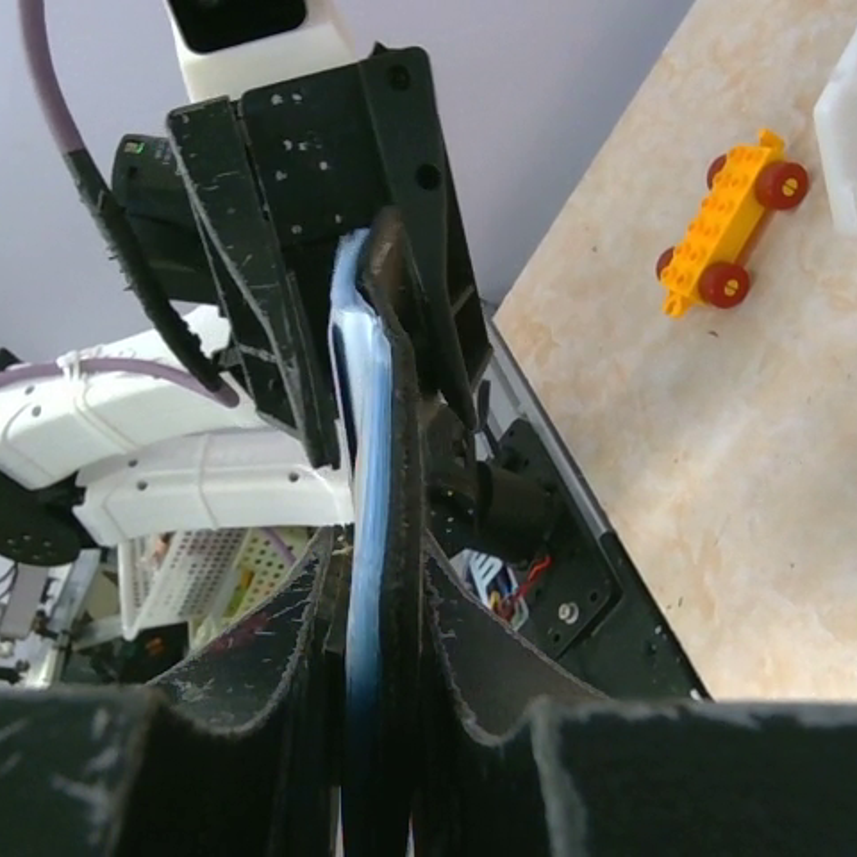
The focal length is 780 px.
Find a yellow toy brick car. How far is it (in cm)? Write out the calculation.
Position in the image: (757, 183)
Edges: (678, 314), (782, 140)
Size in pixels = √((782 - 678)² + (314 - 140)²) = 203 px
True size ≈ 11.8 cm
Distance = focal length × true size / size in pixels = 780 × 11.8 / 203 = 45.3 cm
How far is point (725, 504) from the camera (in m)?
0.432
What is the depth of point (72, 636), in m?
2.993
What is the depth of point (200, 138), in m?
0.228
